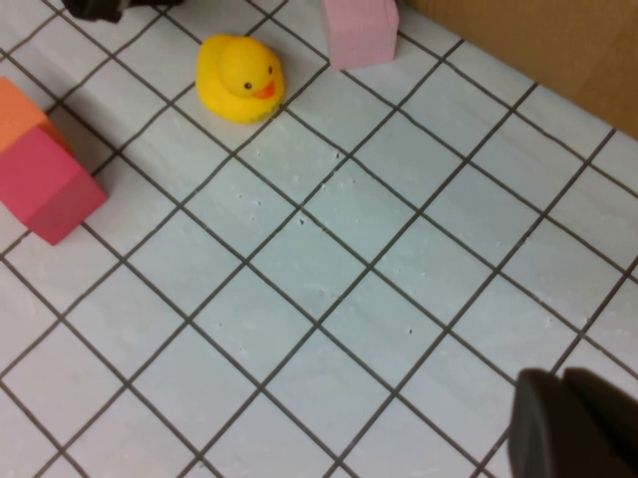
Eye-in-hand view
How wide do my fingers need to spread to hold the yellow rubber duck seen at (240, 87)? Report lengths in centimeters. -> 4.6 centimeters
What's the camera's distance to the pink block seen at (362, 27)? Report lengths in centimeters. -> 30.9 centimeters
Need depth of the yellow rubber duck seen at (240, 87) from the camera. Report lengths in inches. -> 11.8 inches
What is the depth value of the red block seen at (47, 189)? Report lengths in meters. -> 0.282 meters
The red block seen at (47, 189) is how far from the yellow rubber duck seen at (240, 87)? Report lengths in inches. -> 4.1 inches
